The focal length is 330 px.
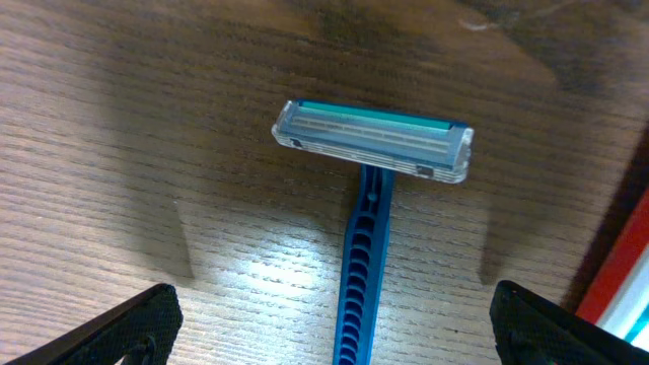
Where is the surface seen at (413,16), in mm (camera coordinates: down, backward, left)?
(-39, -78, -21)

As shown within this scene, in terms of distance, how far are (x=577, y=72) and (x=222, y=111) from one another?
3.55 inches

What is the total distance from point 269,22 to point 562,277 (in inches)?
4.43

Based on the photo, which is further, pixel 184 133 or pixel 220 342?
pixel 220 342

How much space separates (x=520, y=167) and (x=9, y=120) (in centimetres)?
14.0

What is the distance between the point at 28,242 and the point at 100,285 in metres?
0.025

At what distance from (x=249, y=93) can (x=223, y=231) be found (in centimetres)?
4.2

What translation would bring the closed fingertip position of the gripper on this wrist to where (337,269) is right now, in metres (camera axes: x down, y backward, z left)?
(-0.007, -0.007, -0.004)

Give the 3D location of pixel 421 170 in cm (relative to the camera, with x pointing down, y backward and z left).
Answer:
(-0.2, -6.6, -1.9)

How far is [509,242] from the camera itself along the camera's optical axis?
9.8 cm

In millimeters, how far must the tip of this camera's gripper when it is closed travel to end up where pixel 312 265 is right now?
11

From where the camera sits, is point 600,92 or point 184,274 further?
point 184,274

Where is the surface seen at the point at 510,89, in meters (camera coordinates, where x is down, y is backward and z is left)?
(-0.024, -0.082, -0.046)

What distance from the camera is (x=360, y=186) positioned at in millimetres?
92

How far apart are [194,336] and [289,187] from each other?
66 millimetres

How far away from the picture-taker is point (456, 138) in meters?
0.064

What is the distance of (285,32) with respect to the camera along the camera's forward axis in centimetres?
8.0

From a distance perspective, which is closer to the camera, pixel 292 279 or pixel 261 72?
pixel 261 72

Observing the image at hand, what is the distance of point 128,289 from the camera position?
107mm

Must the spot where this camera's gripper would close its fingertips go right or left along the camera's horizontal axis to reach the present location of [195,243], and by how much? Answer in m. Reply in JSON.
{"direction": "left", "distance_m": 0.039}

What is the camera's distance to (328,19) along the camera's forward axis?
78 mm

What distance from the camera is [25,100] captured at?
8.7 cm

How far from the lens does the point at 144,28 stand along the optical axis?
8.0 centimetres

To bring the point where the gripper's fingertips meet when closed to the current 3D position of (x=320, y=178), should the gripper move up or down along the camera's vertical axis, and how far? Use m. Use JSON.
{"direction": "up", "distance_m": 0.035}

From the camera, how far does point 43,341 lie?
4.57 inches
